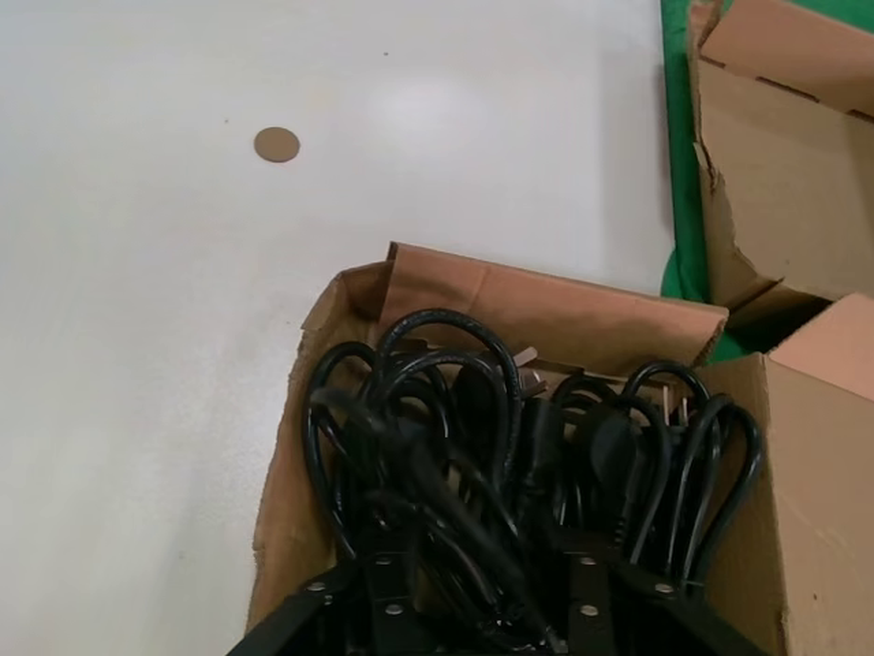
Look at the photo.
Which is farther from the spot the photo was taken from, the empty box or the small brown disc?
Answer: The empty box
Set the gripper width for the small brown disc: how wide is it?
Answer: 27 mm
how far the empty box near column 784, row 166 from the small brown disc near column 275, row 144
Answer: 366 mm
